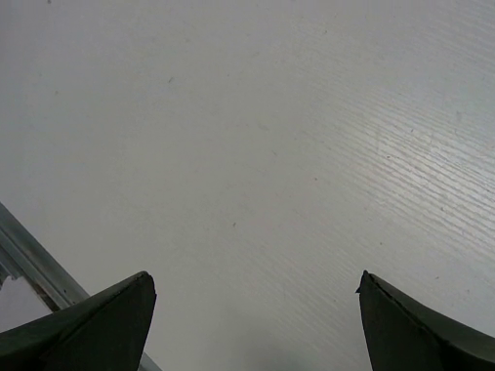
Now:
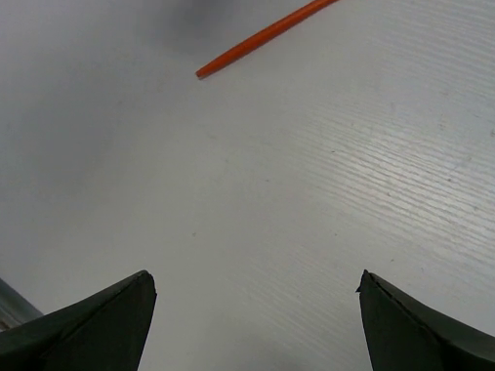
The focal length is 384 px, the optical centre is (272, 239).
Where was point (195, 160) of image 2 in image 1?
[242, 148]
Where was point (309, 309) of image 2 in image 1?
[345, 315]
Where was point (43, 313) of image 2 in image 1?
[77, 282]
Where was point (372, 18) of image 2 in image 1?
[448, 16]
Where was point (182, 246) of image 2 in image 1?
[220, 234]
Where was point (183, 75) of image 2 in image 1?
[237, 58]
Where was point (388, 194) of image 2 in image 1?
[441, 209]
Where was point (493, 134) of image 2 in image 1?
out of view
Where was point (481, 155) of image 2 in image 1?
out of view
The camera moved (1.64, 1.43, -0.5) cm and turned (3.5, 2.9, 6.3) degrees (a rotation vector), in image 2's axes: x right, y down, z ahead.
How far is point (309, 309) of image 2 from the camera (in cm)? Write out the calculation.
In image 1: (345, 315)
Lens distortion: small
Corrected for the turn = (345, 315) rotated by (-3.5, -2.9, -6.3) degrees = (335, 331)
Disparity in x = 335 − 309 = 26 px
Pixels from centre = 335 − 272 = 63 px
Depth = (focal length × move right − pixels from centre × move ahead) / disparity = (384 × 1.64 − 63 × (-0.5)) / 26 = (629.76 − (-31.5)) / 26 = 661.26 / 26 = 25.4 cm
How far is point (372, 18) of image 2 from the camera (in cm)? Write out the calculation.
In image 1: (448, 16)
Lens distortion: small
Corrected for the turn = (448, 16) rotated by (-3.5, -2.9, -6.3) degrees = (397, 34)
Disparity in x = 397 − 372 = 25 px
Pixels from centre = 397 − 272 = 125 px
Depth = (focal length × move right − pixels from centre × move ahead) / disparity = (384 × 1.64 − 125 × (-0.5)) / 25 = (629.76 − (-62.5)) / 25 = 692.26 / 25 = 27.7 cm
